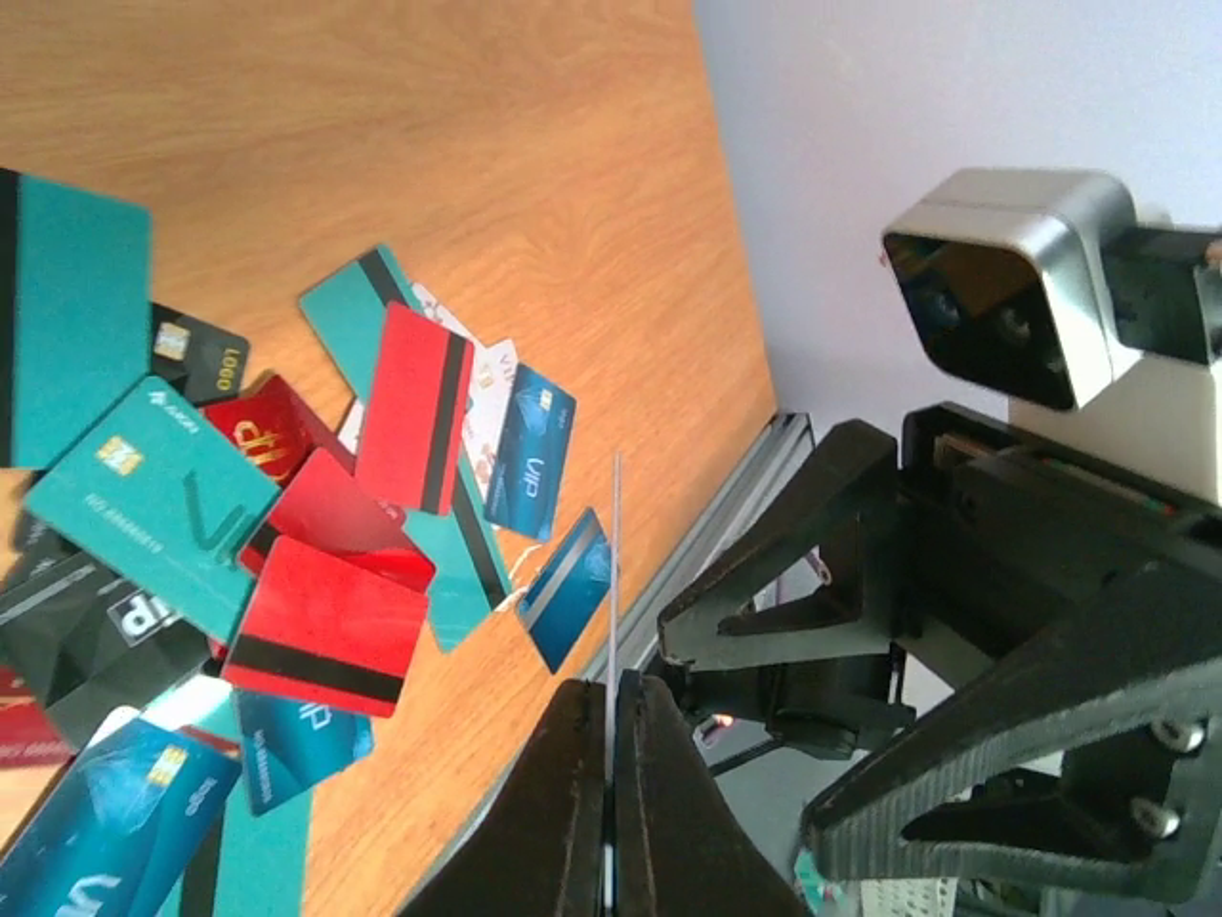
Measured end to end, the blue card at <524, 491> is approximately 3 inches.
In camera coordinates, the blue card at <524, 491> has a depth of 15 inches.
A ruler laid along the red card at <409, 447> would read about 3 inches.
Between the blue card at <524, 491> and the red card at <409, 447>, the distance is 3 inches.
